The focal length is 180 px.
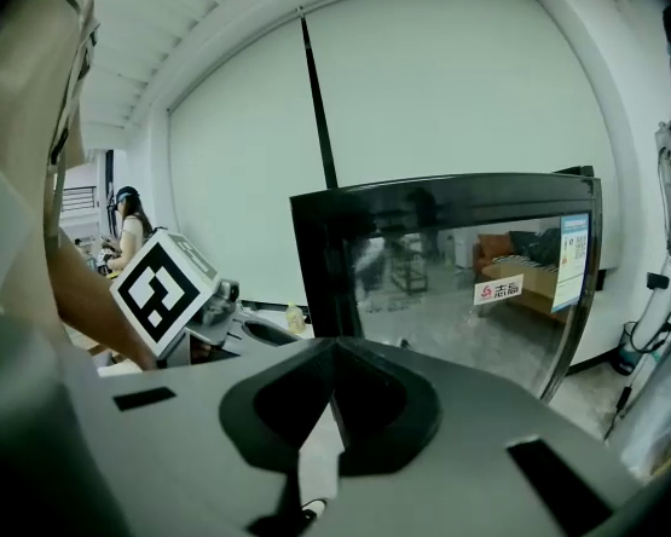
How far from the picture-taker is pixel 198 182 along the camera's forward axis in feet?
3.999

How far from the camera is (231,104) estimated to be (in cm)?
91.6

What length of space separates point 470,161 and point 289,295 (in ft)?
4.180

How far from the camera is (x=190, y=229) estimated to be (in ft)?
4.642

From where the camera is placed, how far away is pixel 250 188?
1.051m

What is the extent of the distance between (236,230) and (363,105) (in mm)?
1135

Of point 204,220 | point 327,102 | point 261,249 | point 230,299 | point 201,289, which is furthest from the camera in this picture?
point 204,220

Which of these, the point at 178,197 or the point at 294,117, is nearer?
the point at 294,117

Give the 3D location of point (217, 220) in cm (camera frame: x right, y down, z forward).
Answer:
(-92.8, -35.4, 124.5)

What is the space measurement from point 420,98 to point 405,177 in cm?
42.1

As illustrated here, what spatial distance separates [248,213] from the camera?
3.654 feet

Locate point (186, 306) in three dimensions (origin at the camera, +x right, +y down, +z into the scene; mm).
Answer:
(-106, 30, 110)

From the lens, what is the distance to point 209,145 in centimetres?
108.0

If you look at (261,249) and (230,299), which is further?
(261,249)

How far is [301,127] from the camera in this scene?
2.728 ft

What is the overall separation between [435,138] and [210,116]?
1649 millimetres

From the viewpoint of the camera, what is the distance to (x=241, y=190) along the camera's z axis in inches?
42.61

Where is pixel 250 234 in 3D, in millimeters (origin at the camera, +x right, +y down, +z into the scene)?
(-575, -225, 1154)

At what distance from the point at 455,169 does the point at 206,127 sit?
1.811 metres

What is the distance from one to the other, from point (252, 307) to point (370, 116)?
153.2 centimetres

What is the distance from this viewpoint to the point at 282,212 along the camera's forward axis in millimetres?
1025

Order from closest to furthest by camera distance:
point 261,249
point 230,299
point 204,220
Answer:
point 230,299, point 261,249, point 204,220

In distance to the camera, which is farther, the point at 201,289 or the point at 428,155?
the point at 428,155
